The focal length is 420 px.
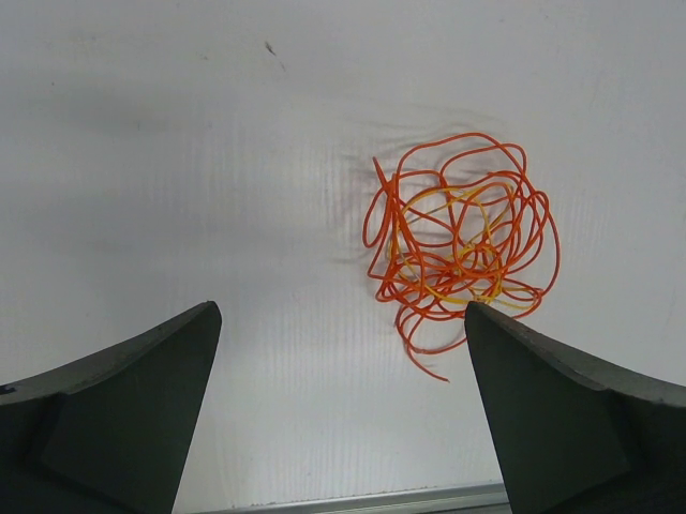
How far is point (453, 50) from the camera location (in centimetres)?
23.8

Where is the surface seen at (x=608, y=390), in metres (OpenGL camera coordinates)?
(0.049, -0.022, -0.072)

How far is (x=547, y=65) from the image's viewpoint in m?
0.251

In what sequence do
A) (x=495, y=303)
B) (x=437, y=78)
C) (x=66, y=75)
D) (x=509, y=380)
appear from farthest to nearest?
(x=495, y=303) > (x=437, y=78) > (x=66, y=75) > (x=509, y=380)

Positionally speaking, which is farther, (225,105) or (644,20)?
(644,20)

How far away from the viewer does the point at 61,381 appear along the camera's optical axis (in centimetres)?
8.2

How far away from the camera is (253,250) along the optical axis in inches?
9.36

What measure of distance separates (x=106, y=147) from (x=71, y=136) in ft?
0.053

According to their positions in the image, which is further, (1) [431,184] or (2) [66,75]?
(1) [431,184]

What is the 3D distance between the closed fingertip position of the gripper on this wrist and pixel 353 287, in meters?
0.105

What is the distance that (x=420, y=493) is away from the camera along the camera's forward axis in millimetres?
294

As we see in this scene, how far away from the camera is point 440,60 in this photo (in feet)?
0.779

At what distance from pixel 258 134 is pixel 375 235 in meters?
0.086

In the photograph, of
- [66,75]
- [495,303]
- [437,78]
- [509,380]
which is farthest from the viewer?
[495,303]

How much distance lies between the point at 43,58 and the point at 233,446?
0.229 metres

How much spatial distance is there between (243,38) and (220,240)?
10.5cm

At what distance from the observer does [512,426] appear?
109 mm

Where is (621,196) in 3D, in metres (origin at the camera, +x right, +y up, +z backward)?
(0.197, 0.046, -0.278)

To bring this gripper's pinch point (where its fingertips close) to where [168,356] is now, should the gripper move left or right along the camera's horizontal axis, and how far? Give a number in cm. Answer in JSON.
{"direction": "left", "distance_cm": 4.0}

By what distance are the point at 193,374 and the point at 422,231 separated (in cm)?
16.8

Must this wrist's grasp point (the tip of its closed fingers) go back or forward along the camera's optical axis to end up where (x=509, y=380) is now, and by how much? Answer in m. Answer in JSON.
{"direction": "back", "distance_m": 0.039}

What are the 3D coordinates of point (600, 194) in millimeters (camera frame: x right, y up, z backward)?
(180, 47, -275)

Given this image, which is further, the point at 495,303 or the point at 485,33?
the point at 495,303

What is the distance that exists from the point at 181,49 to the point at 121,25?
0.093ft

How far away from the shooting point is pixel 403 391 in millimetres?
274

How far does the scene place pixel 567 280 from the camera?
0.282 meters

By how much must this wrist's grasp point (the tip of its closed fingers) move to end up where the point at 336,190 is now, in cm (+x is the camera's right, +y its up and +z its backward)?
(0.5, 5.9, -9.1)
